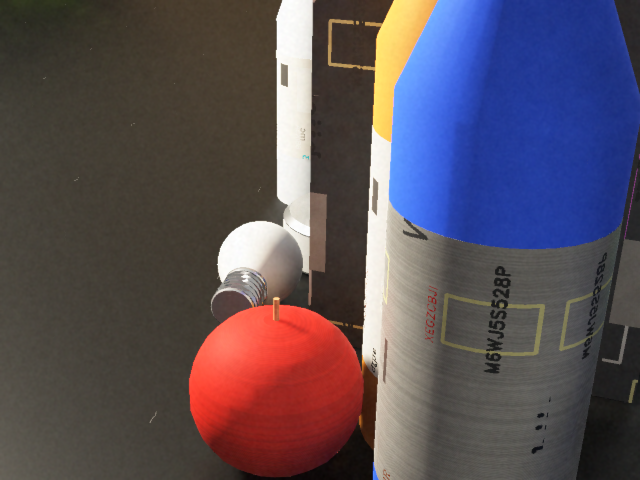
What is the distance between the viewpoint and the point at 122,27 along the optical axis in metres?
1.261

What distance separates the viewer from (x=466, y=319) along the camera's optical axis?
0.266m

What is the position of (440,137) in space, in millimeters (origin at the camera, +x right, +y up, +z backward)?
(35, 30, -249)

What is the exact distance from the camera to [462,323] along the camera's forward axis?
0.267 metres

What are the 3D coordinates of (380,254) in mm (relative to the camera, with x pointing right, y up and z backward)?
(25, -6, -362)

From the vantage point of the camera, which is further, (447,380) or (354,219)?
(354,219)

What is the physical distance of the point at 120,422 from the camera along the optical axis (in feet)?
1.370

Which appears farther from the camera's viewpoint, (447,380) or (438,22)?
(447,380)

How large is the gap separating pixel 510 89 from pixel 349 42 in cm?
18.6

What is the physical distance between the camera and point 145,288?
541 millimetres

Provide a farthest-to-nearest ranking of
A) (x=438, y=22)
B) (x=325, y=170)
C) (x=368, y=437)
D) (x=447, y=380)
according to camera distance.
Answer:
1. (x=325, y=170)
2. (x=368, y=437)
3. (x=447, y=380)
4. (x=438, y=22)

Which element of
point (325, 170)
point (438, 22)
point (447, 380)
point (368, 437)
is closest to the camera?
point (438, 22)

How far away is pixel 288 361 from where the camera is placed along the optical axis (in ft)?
1.151

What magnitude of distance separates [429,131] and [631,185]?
0.180m

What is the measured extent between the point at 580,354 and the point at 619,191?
0.055m

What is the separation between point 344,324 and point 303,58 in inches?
8.76

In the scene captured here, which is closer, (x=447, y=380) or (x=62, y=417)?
(x=447, y=380)

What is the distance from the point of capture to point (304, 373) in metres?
0.351

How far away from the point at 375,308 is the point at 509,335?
0.115 metres

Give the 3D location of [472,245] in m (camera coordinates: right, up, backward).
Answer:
(0.045, -0.002, -0.256)

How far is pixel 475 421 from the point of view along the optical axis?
0.280 meters

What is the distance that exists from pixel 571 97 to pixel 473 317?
72 mm

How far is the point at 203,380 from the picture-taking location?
0.361 meters
